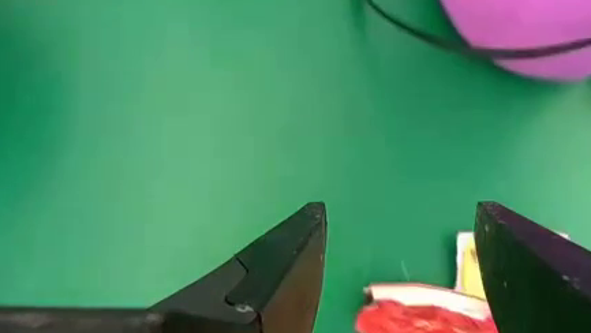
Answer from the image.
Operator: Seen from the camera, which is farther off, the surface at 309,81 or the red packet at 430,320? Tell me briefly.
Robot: Looks like the surface at 309,81.
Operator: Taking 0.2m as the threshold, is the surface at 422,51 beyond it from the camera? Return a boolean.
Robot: True
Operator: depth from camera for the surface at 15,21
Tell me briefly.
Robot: Around 0.277m.
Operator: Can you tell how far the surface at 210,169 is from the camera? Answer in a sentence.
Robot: I'd estimate 0.262m.
